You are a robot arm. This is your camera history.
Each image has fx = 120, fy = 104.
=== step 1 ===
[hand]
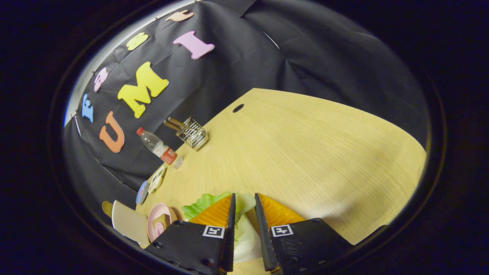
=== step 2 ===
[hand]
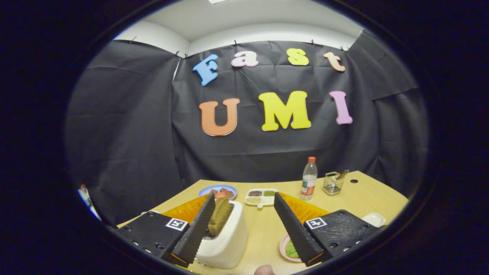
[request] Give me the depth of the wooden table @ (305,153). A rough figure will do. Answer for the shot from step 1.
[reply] The estimated depth of the wooden table @ (305,153) from the camera is 159 millimetres.
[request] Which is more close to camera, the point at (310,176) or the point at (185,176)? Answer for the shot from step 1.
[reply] The nearer to the camera, of the point at (310,176) and the point at (185,176), is the point at (310,176).
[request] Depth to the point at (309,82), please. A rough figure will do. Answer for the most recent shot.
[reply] From the look of it, the point at (309,82) is 801 millimetres from the camera.
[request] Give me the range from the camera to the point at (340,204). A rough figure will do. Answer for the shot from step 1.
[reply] The z-distance from the camera to the point at (340,204) is 79 millimetres.
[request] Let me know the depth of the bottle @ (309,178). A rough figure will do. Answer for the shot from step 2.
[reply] The picture puts the bottle @ (309,178) at a depth of 451 millimetres.
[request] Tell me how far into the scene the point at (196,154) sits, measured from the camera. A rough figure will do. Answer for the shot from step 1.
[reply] The range from the camera to the point at (196,154) is 403 millimetres.
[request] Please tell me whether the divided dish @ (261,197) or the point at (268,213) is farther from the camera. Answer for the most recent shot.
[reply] Measured from the camera, the farther of the divided dish @ (261,197) and the point at (268,213) is the divided dish @ (261,197).
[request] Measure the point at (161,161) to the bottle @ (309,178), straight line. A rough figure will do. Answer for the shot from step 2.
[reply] The 3D distance between the point at (161,161) and the bottle @ (309,178) comes to 960 millimetres.
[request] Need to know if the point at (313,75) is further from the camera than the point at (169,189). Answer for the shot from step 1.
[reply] Yes.
